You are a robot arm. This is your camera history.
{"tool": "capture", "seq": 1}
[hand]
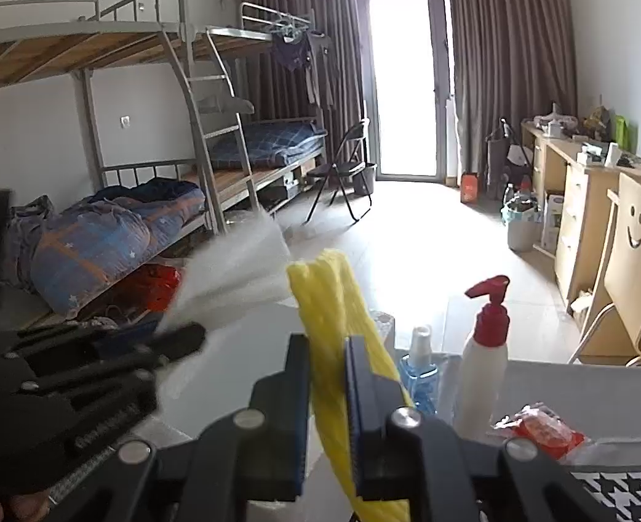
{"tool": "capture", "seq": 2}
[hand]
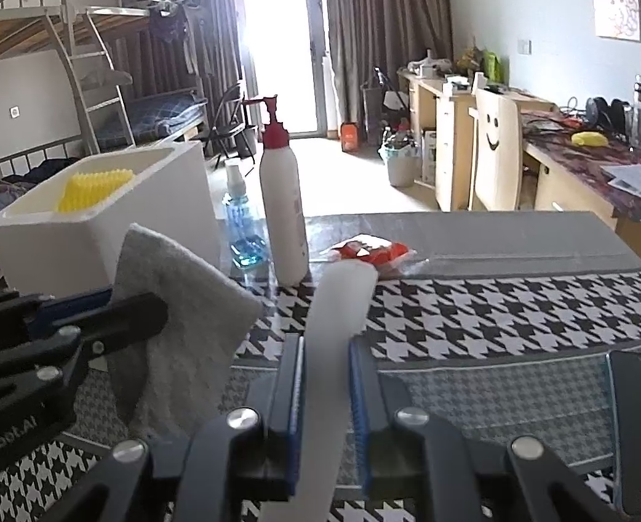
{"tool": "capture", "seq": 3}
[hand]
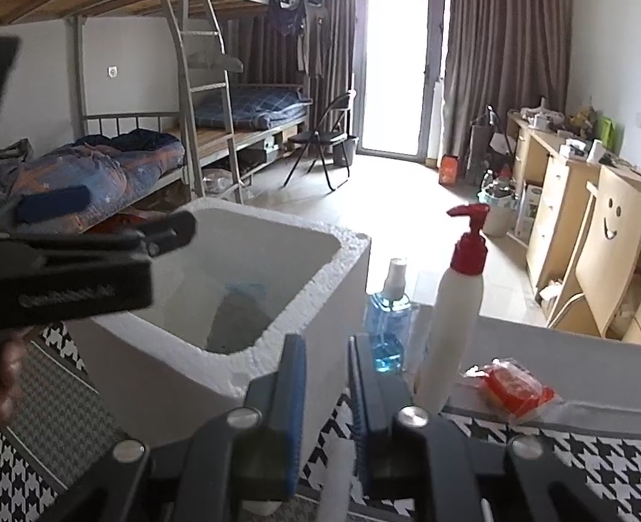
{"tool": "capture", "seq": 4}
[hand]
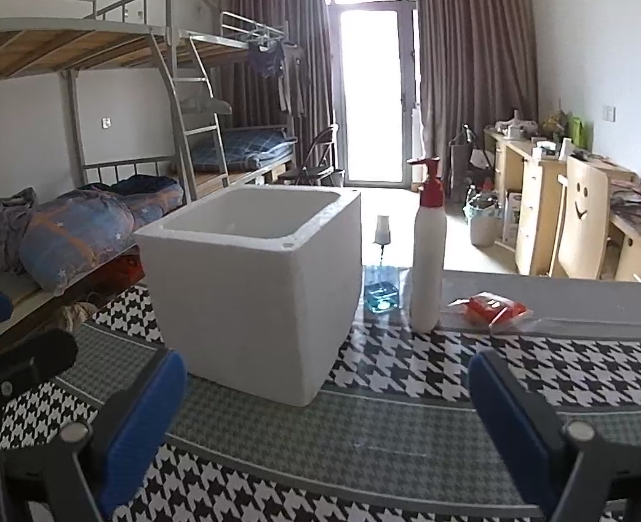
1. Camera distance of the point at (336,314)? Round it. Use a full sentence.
The image puts the point at (336,314) at a depth of 14 in.
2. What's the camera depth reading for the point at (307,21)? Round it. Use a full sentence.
Seen from the camera, the point at (307,21) lies at a depth of 128 in.
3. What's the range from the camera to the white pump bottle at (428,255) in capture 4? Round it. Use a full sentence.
The white pump bottle at (428,255) in capture 4 has a depth from the camera of 15 in.
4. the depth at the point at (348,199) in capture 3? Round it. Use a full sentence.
The point at (348,199) in capture 3 lies at roughly 107 in from the camera.
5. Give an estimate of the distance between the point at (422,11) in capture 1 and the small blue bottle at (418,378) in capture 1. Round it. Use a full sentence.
Between the point at (422,11) in capture 1 and the small blue bottle at (418,378) in capture 1, the distance is 146 in.
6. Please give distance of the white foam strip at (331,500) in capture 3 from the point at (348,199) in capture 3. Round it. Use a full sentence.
The Euclidean distance from the white foam strip at (331,500) in capture 3 to the point at (348,199) in capture 3 measures 101 in.
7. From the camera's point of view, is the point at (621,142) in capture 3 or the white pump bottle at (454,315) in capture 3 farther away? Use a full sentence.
Of the white pump bottle at (454,315) in capture 3 and the point at (621,142) in capture 3, the more distant from the viewpoint is the point at (621,142) in capture 3.
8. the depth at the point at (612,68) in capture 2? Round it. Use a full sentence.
The camera is separated from the point at (612,68) in capture 2 by 38 in.
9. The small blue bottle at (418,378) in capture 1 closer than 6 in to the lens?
no
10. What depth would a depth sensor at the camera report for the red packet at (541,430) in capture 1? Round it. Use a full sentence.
The depth of the red packet at (541,430) in capture 1 is 12 in.
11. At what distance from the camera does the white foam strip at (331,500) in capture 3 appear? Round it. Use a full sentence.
Relative to the camera, the white foam strip at (331,500) in capture 3 sits at a depth of 10 in.
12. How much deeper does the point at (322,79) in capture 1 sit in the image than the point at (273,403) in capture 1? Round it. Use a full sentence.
The camera's distance to the point at (322,79) in capture 1 is greater than its distance to the point at (273,403) in capture 1 by 124 in.
